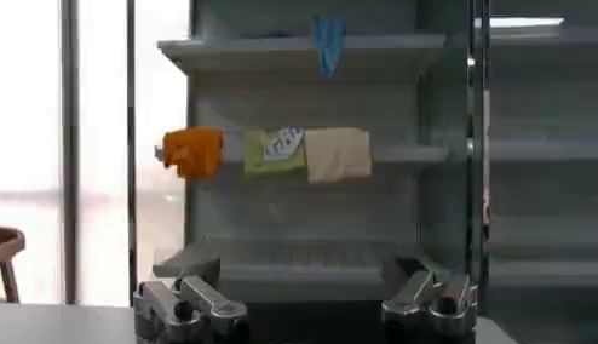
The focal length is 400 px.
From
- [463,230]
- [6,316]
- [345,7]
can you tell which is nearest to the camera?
[6,316]

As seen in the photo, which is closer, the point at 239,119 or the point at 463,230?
the point at 463,230

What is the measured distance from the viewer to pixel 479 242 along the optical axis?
3.533 ft

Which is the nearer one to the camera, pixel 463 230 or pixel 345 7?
pixel 463 230

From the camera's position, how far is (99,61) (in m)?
1.913

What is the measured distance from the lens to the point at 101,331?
0.597 meters

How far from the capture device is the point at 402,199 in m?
1.563

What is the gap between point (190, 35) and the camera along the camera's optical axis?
1.662m

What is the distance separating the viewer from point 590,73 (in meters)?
1.520

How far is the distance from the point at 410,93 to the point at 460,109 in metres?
0.472

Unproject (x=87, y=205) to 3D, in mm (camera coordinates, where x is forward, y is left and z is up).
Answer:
(1927, 1032, -162)

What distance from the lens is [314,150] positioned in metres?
1.207

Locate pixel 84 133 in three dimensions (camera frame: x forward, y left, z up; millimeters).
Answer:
(1925, 1044, 184)

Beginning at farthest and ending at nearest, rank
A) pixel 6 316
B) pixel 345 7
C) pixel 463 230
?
1. pixel 345 7
2. pixel 463 230
3. pixel 6 316

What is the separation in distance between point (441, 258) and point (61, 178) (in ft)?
5.773

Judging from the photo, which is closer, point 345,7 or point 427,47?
point 427,47

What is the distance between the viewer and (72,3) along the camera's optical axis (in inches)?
75.44

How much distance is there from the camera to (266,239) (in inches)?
63.01

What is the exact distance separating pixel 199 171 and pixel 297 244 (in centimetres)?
50.6

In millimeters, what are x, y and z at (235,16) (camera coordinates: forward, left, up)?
(1660, 263, 639)

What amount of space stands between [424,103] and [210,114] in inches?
33.13

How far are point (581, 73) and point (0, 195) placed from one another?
104.63 inches

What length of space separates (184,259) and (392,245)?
75.5cm
